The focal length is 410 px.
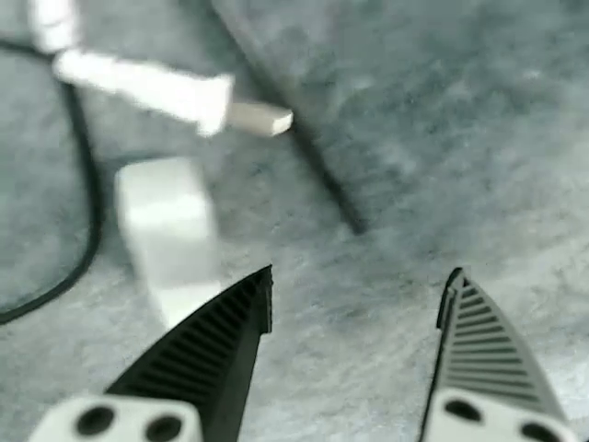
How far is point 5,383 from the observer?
186 millimetres

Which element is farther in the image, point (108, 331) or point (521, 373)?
point (108, 331)

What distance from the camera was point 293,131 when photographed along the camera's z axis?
12.2 centimetres

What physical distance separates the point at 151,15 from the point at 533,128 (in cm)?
11.1

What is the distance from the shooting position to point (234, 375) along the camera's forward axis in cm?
9.4

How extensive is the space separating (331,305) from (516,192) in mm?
77

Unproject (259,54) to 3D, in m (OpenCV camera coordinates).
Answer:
(-0.009, -0.044, 0.110)

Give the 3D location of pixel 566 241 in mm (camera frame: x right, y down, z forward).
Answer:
(99, 7, 152)

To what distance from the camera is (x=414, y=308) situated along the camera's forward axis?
168 millimetres

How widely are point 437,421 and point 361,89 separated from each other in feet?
0.28

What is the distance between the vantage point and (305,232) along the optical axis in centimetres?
14.4

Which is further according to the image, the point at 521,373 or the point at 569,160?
the point at 569,160

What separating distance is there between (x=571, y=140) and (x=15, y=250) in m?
0.18

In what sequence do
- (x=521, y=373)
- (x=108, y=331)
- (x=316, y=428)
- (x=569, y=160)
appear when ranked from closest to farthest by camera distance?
(x=521, y=373)
(x=569, y=160)
(x=108, y=331)
(x=316, y=428)

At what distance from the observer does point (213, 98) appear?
0.10 metres

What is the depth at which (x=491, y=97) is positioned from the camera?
118 millimetres

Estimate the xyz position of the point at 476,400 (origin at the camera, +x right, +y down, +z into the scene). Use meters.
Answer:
(0.032, 0.031, 0.073)

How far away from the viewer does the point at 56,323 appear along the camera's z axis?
165 mm

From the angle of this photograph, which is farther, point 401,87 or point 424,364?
point 424,364

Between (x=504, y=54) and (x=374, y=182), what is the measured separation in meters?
0.05

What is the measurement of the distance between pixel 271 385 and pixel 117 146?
12.8cm

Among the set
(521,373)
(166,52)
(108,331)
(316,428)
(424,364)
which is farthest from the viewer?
(316,428)

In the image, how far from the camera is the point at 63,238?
142 mm
